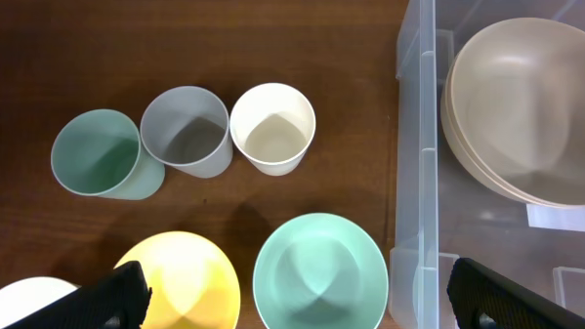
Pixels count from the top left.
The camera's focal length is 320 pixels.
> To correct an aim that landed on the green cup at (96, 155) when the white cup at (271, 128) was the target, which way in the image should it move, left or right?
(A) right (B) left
A
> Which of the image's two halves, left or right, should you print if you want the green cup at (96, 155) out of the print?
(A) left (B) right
B
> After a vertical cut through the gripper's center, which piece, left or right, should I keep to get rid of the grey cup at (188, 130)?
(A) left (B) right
B
